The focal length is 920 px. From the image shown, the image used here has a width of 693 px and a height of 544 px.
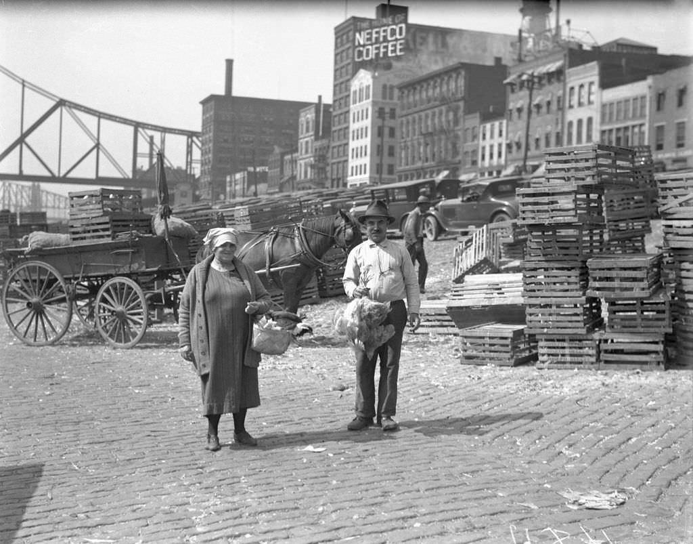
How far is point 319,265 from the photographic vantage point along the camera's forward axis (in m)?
13.7

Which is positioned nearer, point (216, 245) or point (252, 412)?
point (216, 245)

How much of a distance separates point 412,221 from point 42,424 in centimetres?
1247

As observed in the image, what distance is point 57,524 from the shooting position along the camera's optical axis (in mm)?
5660

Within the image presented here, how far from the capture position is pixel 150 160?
12.3m

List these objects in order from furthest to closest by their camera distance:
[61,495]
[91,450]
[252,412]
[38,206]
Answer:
[38,206], [252,412], [91,450], [61,495]

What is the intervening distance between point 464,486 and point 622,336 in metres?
6.01

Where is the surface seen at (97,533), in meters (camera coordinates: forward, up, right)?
(5.47, -1.56, -1.49)

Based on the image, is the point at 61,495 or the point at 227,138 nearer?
the point at 61,495

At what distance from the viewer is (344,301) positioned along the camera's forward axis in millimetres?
20016

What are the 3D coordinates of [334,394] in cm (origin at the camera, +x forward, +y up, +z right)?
(1032, -138, -13)

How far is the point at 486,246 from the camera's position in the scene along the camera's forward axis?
21.2m

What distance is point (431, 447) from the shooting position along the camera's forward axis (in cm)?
764

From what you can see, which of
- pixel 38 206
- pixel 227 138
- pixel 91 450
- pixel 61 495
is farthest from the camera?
pixel 38 206

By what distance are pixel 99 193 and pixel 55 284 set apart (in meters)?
1.73

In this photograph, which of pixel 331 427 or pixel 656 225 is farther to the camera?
pixel 656 225

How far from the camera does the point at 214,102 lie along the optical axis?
33.1ft

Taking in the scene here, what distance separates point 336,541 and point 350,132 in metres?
15.5

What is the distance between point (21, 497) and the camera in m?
6.24

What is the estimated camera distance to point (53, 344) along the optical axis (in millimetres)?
15070

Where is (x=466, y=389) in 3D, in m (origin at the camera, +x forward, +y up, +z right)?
(10.65, -1.37, 1.39)

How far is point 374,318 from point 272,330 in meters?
0.92

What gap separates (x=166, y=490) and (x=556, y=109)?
179ft
